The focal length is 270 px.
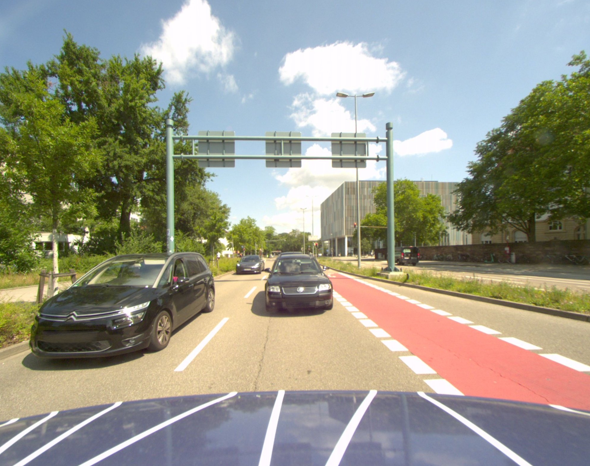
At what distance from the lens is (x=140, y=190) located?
21.4m

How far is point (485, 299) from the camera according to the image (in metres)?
7.56

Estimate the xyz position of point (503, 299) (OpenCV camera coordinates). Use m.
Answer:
(5.41, 1.76, 7.28)

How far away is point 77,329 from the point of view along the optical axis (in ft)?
11.2

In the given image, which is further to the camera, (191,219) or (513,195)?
(191,219)

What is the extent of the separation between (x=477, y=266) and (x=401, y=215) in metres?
22.9

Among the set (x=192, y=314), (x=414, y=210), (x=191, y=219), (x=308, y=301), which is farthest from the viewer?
(x=414, y=210)

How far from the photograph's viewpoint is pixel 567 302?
23.2 ft

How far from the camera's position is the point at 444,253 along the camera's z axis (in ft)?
133

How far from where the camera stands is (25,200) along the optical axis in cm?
584

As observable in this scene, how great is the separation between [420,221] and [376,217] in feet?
42.8

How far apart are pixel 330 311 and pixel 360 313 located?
0.91 meters

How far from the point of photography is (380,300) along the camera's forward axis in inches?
339

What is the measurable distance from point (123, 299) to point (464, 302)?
8.52 metres

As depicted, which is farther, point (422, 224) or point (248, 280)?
point (422, 224)

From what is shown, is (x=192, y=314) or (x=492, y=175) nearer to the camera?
(x=192, y=314)

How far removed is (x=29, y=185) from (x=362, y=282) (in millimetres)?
12442

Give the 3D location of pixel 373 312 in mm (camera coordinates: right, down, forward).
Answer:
(2033, 2105, 7135)

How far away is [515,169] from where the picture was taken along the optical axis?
85.8 feet

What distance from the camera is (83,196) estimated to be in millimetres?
6667

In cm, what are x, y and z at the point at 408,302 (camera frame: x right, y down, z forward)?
(341, 213, 829)

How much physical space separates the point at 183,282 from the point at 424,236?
57085mm

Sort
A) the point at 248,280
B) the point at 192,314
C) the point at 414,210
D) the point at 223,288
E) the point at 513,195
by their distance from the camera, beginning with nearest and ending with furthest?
1. the point at 192,314
2. the point at 223,288
3. the point at 248,280
4. the point at 513,195
5. the point at 414,210
